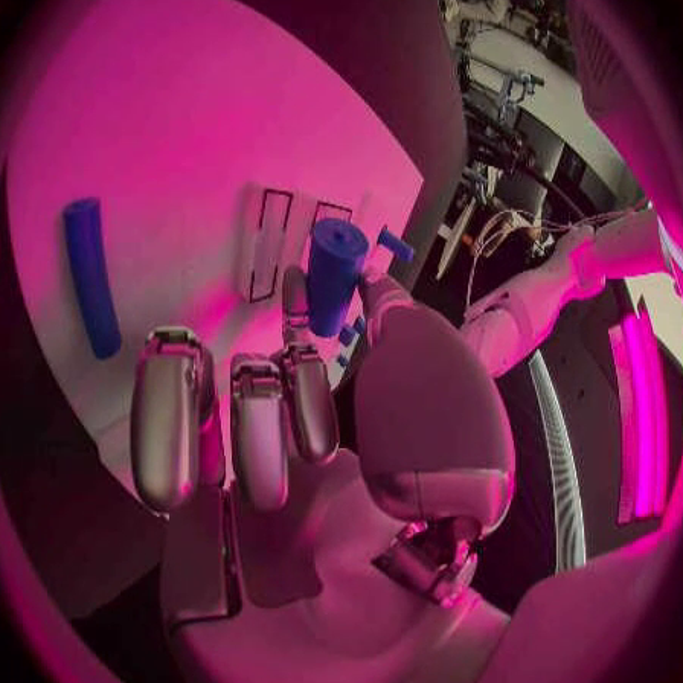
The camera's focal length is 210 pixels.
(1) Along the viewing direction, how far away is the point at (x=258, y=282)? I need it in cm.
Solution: The depth is 11.6 centimetres.
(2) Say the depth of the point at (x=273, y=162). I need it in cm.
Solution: Estimated at 9.2 centimetres.
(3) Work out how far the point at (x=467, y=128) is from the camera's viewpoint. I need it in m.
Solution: 0.335 metres or so.
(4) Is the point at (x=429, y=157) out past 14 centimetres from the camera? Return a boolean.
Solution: True
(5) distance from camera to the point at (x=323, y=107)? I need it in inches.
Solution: Depth: 3.6 inches.
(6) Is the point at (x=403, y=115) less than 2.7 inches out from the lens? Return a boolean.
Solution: False
